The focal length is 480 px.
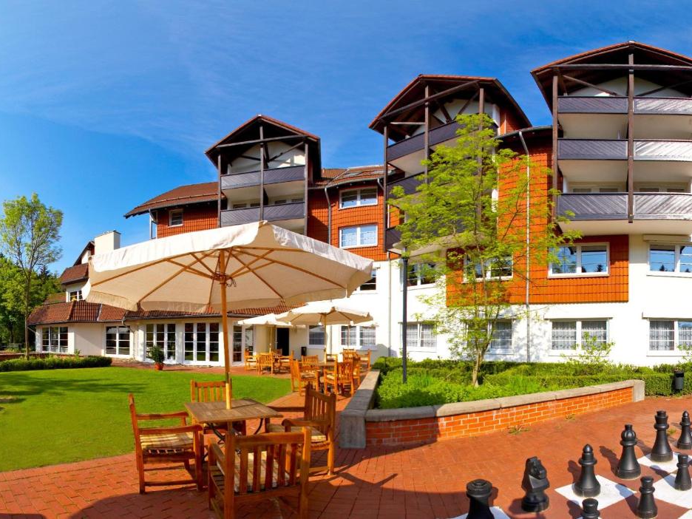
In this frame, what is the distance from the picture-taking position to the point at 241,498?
3.82 metres

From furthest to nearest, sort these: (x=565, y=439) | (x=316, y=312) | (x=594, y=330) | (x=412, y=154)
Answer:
(x=412, y=154) → (x=594, y=330) → (x=316, y=312) → (x=565, y=439)

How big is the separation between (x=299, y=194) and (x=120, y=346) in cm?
1534

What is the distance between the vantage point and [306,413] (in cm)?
633

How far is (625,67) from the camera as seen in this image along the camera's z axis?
1714cm

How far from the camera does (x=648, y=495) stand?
4.33m

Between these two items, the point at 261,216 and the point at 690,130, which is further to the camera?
the point at 261,216

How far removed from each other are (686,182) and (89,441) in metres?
21.0

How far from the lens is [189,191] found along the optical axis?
32.0m

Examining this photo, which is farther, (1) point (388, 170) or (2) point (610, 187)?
(1) point (388, 170)

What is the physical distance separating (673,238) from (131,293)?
738 inches

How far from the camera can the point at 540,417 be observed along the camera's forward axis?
843 centimetres

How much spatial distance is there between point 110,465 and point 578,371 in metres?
13.8

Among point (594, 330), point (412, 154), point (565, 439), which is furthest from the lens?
point (412, 154)

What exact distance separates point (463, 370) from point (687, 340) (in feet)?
29.9

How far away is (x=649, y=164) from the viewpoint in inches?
700

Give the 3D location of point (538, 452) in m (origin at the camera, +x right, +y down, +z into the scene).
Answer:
(2.66, 2.67, 6.63)

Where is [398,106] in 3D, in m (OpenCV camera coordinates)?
(2.51, -7.26, 22.75)

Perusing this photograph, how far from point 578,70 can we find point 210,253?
1793 cm

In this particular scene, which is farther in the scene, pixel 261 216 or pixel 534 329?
pixel 261 216

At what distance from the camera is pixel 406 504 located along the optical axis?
481cm

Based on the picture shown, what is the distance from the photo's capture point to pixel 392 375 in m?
13.6

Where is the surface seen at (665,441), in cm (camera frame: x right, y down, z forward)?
(411, 234, 621)
